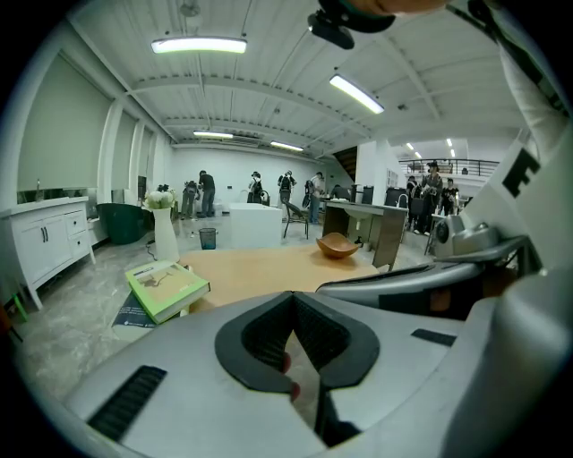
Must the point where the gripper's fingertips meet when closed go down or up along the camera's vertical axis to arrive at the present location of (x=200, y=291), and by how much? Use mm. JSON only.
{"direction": "down", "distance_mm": 110}

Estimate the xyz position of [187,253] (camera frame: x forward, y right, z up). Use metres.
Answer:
(0.572, -0.511, -0.134)

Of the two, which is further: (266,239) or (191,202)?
(191,202)

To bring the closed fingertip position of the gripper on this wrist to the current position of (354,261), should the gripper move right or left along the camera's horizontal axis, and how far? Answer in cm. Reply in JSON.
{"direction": "right", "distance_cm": 33.0}

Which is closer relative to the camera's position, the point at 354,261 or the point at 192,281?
the point at 192,281

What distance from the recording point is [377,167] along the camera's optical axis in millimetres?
2965

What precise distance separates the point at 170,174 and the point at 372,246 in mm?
5768

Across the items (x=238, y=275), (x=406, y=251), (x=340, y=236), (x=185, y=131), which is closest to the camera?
(x=238, y=275)

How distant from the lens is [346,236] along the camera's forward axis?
6.084ft

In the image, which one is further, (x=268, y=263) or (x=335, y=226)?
(x=335, y=226)

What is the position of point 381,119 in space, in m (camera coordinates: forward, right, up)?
(2.339, 2.181, 2.568)

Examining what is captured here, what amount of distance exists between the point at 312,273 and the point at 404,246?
3145 mm

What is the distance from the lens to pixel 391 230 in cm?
106.5

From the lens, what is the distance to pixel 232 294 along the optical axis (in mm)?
366

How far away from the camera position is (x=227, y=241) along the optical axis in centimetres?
209.2

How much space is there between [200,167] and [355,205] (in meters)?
4.981

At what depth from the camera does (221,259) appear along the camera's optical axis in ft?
1.870

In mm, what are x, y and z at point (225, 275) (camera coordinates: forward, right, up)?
(454, -240, -182)

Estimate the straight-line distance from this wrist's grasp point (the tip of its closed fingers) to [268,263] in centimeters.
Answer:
50.4

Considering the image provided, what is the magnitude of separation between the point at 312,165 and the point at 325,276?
564.1 centimetres

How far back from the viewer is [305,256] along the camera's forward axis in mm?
691

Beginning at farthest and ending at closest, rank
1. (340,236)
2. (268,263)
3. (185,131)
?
1. (185,131)
2. (340,236)
3. (268,263)

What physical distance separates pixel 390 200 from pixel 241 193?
474.9 centimetres

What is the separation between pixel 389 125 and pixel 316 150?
9.042 ft

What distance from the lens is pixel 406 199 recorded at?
8.276 feet

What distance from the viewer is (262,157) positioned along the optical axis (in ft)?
15.438

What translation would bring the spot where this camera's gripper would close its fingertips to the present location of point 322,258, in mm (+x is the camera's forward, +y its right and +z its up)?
(563, 159, -112)
